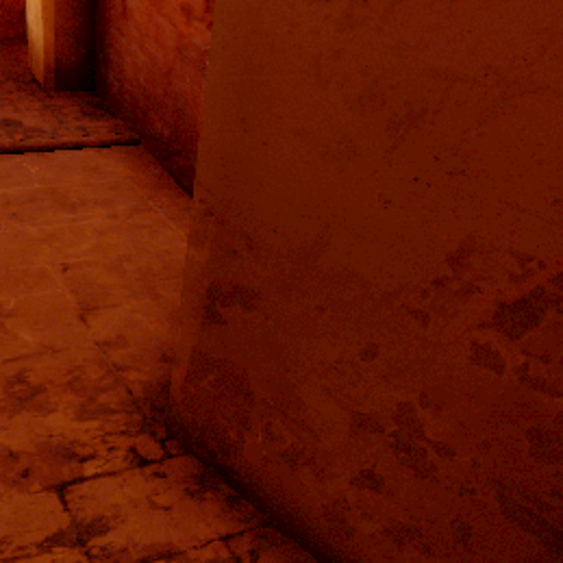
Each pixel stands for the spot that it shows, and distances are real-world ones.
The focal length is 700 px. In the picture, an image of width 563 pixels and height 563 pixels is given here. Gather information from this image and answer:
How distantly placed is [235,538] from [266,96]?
2.04 meters

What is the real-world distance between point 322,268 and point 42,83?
7.57 m

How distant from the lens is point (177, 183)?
280 inches

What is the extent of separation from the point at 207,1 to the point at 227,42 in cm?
354

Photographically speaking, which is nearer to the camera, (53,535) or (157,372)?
(53,535)

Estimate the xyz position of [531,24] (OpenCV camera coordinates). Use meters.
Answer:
(0.65, -0.66, 2.17)

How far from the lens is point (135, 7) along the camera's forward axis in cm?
768

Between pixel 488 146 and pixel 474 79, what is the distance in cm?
20

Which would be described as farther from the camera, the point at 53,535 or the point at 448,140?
the point at 53,535

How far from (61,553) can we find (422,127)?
2359 mm

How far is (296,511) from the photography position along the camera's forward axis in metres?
3.33

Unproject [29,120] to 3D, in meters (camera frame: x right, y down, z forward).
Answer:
(-2.95, -1.82, 8.04)

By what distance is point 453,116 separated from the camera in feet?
7.77

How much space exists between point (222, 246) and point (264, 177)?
0.42 meters

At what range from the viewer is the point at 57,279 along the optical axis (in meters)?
5.16

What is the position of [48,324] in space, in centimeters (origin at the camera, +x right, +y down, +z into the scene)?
(-162, 31, 462)

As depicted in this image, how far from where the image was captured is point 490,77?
2.27 meters

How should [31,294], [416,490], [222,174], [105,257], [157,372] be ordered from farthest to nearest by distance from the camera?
[105,257], [31,294], [157,372], [222,174], [416,490]

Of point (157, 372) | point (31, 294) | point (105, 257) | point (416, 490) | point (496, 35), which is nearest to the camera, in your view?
point (496, 35)

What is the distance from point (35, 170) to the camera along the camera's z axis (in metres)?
6.85

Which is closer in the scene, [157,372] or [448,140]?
[448,140]

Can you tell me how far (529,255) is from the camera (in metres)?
2.31

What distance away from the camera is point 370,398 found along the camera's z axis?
2.85 meters
